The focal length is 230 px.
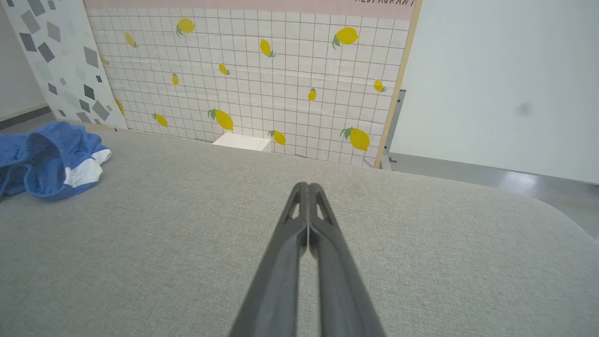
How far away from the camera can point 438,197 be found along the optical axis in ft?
1.22

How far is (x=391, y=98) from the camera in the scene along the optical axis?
80.8 centimetres

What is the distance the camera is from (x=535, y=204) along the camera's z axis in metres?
0.38

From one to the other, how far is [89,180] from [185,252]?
0.22m

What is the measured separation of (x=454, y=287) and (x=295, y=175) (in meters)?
0.26

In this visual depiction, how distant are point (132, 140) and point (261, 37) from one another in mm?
557

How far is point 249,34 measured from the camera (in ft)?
2.67

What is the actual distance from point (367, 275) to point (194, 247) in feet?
0.63

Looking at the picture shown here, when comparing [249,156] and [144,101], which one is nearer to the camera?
[249,156]

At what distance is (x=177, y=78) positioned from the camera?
96.5 centimetres

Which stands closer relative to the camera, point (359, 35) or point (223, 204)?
point (223, 204)

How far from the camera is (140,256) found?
0.814ft

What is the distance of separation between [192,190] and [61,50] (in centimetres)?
131.4

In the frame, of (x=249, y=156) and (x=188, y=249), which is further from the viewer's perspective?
(x=249, y=156)

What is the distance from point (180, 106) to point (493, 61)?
127.6 cm

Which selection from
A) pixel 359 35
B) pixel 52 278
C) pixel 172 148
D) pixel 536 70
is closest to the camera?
pixel 52 278

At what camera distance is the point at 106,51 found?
97.5 centimetres

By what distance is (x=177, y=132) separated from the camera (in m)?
1.12

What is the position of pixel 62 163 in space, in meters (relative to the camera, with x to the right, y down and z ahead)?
(-0.350, -0.006, 0.328)

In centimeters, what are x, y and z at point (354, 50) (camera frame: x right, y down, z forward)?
(18.4, -38.8, 76.1)

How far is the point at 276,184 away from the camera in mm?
369

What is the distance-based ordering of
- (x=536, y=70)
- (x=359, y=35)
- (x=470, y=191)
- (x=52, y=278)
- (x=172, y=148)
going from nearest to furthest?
(x=52, y=278)
(x=470, y=191)
(x=172, y=148)
(x=359, y=35)
(x=536, y=70)

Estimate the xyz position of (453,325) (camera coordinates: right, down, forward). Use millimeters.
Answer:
(141, 144, 205)
